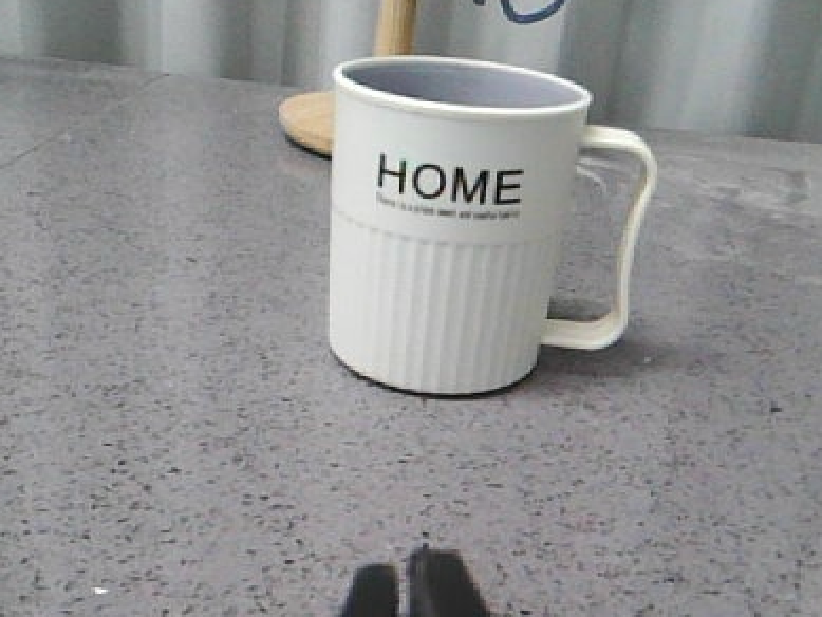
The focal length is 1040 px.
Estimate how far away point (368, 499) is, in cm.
28.5
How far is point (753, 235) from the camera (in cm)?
53.4
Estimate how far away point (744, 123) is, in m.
0.759
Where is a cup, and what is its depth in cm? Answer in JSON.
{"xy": [459, 222], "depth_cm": 31.5}
